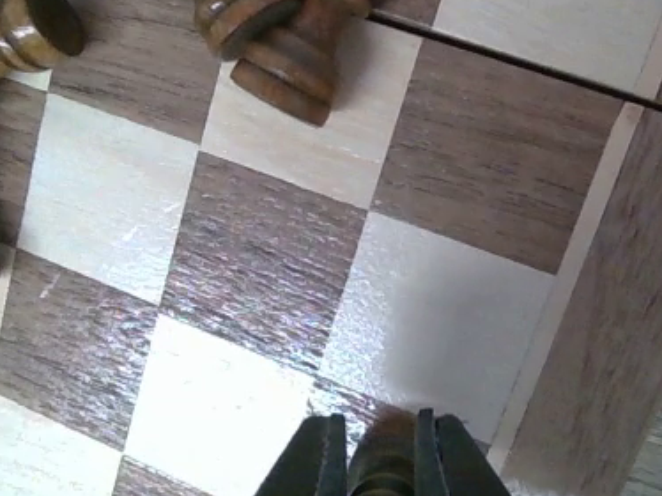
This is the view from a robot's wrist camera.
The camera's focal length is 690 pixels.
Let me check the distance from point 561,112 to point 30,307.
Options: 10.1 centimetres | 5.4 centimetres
10.1 centimetres

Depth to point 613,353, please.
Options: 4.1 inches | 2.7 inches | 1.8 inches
4.1 inches

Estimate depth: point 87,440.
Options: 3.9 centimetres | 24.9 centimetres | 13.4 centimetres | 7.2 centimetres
13.4 centimetres

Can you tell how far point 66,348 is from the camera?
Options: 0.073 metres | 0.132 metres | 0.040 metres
0.132 metres

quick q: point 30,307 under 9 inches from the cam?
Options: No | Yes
Yes

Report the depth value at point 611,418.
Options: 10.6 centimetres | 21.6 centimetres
10.6 centimetres

